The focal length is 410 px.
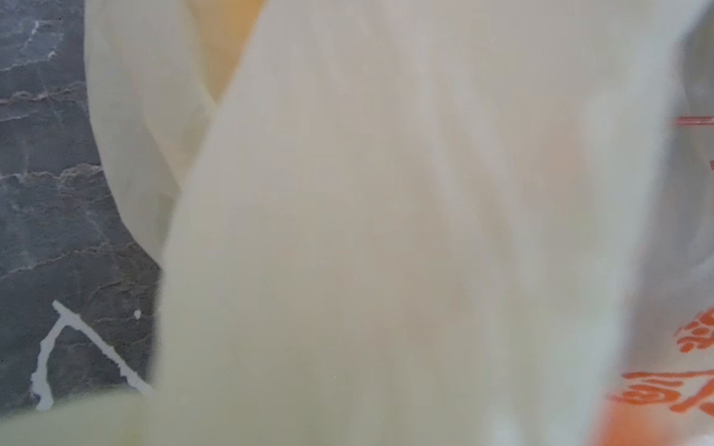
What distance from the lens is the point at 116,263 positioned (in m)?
0.11

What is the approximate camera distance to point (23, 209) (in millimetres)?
97

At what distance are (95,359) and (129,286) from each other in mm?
19

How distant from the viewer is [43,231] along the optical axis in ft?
0.33

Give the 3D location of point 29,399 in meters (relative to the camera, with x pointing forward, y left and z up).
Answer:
(0.101, 0.084, -0.042)

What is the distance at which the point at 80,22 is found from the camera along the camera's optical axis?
3.95 inches

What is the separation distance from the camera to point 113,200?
0.11 meters

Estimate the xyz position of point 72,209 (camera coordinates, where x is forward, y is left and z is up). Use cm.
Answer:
(10.3, 7.9, 0.3)

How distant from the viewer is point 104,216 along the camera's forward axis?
10.7 cm

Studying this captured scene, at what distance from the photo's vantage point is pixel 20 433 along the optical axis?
0.324 feet

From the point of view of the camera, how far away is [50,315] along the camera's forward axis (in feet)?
0.33

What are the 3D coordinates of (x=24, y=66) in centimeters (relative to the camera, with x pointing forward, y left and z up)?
(9.4, 9.1, 3.9)

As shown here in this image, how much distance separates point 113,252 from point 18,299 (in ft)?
0.08

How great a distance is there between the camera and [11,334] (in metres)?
0.10
